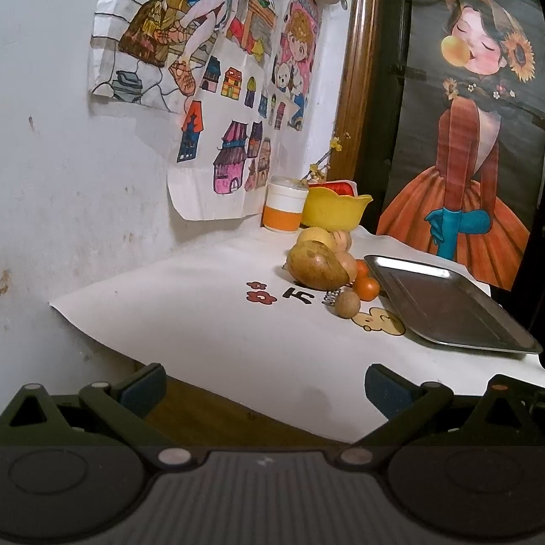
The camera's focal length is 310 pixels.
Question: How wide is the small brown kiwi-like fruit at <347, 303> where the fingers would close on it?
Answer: 1.0 in.

